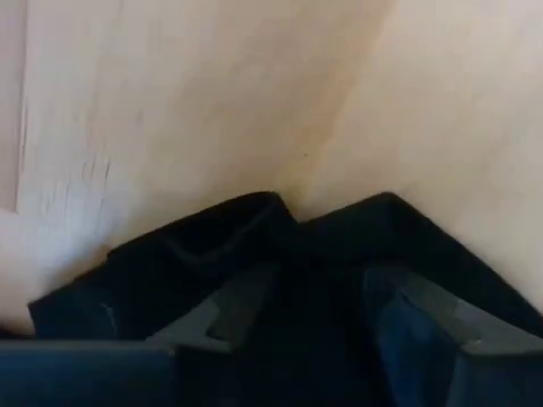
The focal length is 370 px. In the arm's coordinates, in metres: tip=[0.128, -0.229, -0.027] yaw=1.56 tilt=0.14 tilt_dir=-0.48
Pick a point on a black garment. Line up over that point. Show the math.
Black garment: pixel (268, 253)
Where the gripper would land: (327, 271)
Gap right in the picture ≈ -0.016 m
Gap up in the picture ≈ 0.012 m
Picture right, in the arm's axes = (cos(yaw), sin(yaw)) = (cos(1.56), sin(1.56)) = (0.011, 1.000)
Picture up, in the arm's axes = (-sin(yaw), cos(yaw)) = (-1.000, 0.011)
Move = gap right × picture right + gap up × picture up = -0.016 × (0.011, 1.000) + 0.012 × (-1.000, 0.011) = (-0.012, -0.016) m
Target = tip + move = (0.128, -0.229) + (-0.012, -0.016) = (0.116, -0.245) m
Distance to move = √((-0.012)² + (-0.016)²) = 0.02000 m
Lined up before moving (within 0.02 m)? 0.02000 ≥ 0.02, so no
